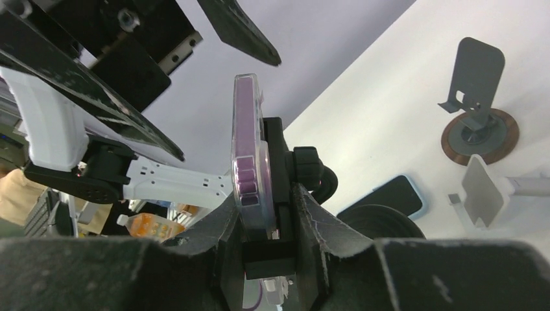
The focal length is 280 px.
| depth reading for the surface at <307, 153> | 15.9 centimetres |
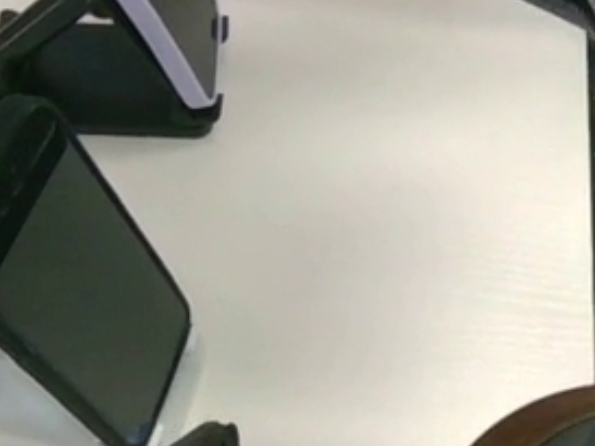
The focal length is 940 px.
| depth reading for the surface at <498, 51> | 55.5 centimetres |
